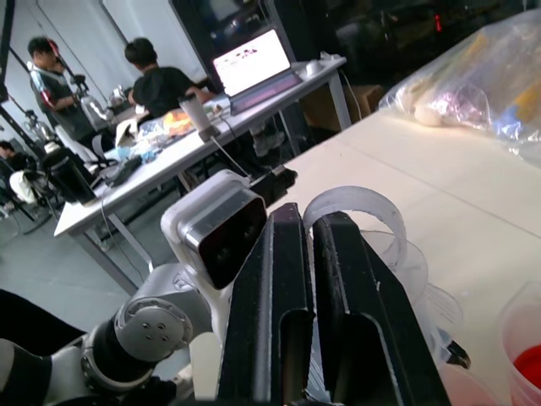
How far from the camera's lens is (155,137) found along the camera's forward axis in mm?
1632

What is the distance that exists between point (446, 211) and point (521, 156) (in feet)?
0.438

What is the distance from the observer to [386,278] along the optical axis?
6.7 centimetres

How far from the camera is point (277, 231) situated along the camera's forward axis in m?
0.077

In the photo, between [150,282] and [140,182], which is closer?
[150,282]

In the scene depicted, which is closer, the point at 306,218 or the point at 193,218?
the point at 306,218

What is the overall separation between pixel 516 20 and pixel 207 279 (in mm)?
760

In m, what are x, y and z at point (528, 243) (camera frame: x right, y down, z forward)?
(0.270, 0.042, 0.342)

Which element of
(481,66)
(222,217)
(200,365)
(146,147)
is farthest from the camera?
(146,147)

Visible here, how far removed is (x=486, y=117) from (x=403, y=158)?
130 millimetres

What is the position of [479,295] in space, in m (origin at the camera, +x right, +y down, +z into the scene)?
(0.203, 0.089, 0.316)

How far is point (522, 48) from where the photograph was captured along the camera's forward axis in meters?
0.573

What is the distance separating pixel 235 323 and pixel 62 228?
137.3 centimetres

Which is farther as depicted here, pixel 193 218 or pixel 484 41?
pixel 484 41

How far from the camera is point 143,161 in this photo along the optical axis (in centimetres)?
146.3

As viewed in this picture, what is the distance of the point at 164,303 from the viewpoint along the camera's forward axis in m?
0.239

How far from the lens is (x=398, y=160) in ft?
1.861

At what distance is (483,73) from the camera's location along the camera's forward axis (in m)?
0.561

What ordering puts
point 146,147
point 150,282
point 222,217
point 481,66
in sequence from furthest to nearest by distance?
point 146,147 → point 481,66 → point 150,282 → point 222,217

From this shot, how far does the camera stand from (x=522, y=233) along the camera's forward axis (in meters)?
0.353

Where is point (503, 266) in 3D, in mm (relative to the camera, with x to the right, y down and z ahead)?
(238, 64, 332)

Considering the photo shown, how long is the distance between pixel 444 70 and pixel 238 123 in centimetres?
86.9

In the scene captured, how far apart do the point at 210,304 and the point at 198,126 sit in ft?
4.382
